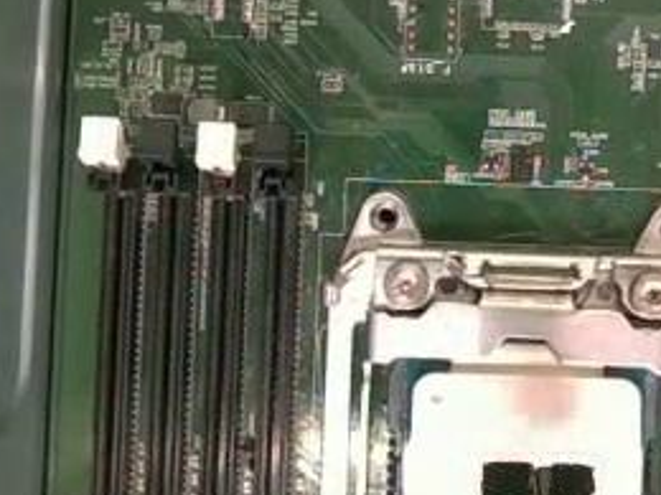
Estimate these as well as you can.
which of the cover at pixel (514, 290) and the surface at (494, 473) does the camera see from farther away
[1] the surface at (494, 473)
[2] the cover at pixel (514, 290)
[2]
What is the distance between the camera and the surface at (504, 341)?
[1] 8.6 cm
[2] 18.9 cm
[2]
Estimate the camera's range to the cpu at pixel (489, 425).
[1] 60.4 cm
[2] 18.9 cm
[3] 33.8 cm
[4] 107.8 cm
[2]
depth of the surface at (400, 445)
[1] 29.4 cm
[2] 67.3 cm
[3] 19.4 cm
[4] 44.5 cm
[3]
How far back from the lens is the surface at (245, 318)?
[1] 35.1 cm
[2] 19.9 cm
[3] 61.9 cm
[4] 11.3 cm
[2]
